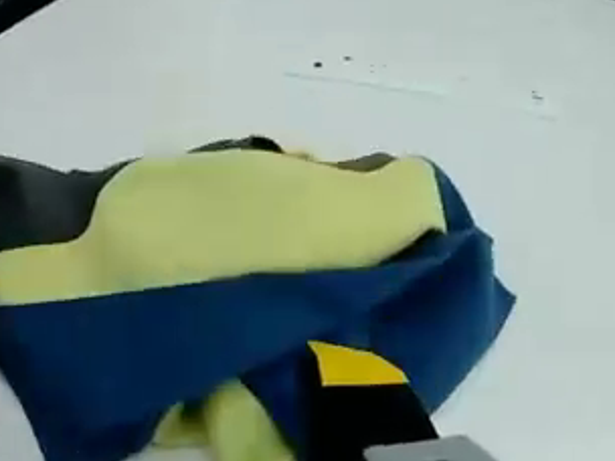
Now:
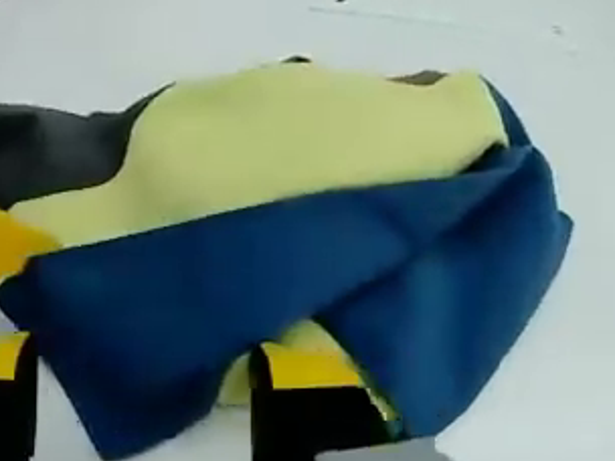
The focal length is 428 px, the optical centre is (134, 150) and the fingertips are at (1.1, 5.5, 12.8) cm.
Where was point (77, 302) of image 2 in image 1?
[39, 350]
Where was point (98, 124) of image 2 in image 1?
[74, 182]
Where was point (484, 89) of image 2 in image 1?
[429, 175]
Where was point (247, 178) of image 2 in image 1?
[197, 254]
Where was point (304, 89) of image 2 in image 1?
[256, 173]
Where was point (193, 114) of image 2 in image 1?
[153, 189]
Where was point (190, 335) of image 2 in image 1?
[133, 387]
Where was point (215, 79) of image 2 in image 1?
[177, 157]
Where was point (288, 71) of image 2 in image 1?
[244, 155]
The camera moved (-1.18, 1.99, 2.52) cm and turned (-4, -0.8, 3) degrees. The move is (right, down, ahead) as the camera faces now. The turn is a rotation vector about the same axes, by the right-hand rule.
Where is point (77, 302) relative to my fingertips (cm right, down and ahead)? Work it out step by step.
Match in image 1: (39, 350)
Lens distortion: too large to triangulate
Depth by eye ≈ 13.5 cm
Right of the camera ≈ -1.9 cm
Down from the camera ≈ 5.1 cm
From the fingertips = (right, down, depth) − fingertips = (-1.9, 5.1, 13.5) − (1.1, 5.5, 12.8) = (-3.0, -0.4, 0.7) cm
Would the fingertips close on that exact spot? maybe
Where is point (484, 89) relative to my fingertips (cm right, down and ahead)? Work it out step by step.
Match in image 1: (429, 175)
Lens distortion: too large to triangulate
Depth by eye ≈ 13.9 cm
Right of the camera ≈ 15.2 cm
Down from the camera ≈ -2.6 cm
From the fingertips = (right, down, depth) − fingertips = (15.2, -2.6, 13.9) − (1.1, 5.5, 12.8) = (14.1, -8.1, 1.1) cm
Would the fingertips close on that exact spot? no
